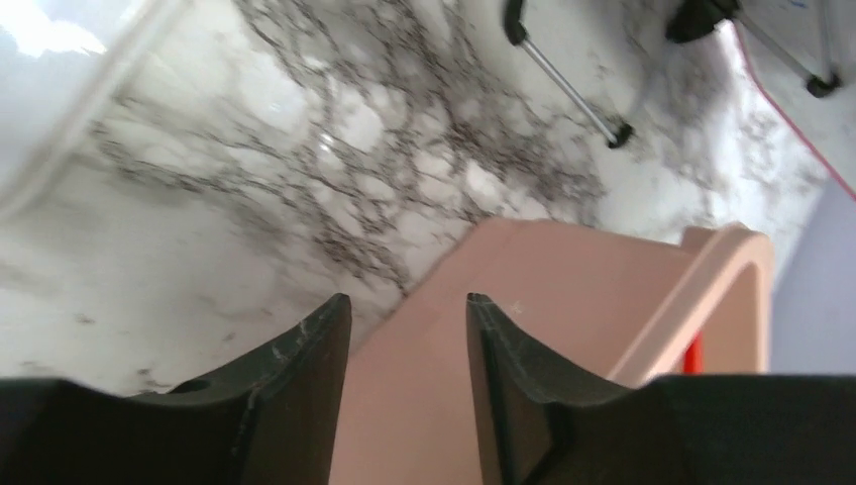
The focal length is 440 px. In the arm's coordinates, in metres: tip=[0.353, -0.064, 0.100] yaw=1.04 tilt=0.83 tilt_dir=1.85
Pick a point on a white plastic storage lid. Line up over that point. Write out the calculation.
White plastic storage lid: at (67, 37)
Spot straight below the gripper: (311, 243)
Error right in the picture ≈ -0.078 m
Error up in the picture ≈ 0.087 m
Picture right, in the arm's axes = (cos(yaw), sin(yaw)) = (cos(1.04), sin(1.04)) = (0.506, 0.862)
Picture up, in the arm's axes = (-sin(yaw), cos(yaw)) = (-0.862, 0.506)
Move = error right · picture right + error up · picture up = -0.078 · (0.506, 0.862) + 0.087 · (-0.862, 0.506) = (-0.114, -0.023) m
Goal = tip + move = (0.353, -0.064) + (-0.114, -0.023) = (0.239, -0.087) m
Length of the move = √((-0.114)² + (-0.023)²) = 0.116 m
Lined up already (within 0.02 m)? 0.116 ≥ 0.02, so no
